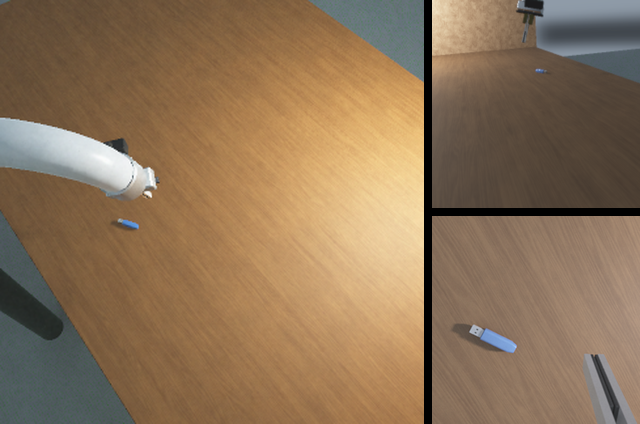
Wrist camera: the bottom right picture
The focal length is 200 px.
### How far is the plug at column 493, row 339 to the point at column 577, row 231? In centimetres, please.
14.4 centimetres or so.

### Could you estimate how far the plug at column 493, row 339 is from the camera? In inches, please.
Maybe 7.8 inches.

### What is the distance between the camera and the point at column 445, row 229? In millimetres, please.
About 194 millimetres.

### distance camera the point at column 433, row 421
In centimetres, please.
Depth: 20.8 centimetres.

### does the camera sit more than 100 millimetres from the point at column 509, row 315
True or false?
true

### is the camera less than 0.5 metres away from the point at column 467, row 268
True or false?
true

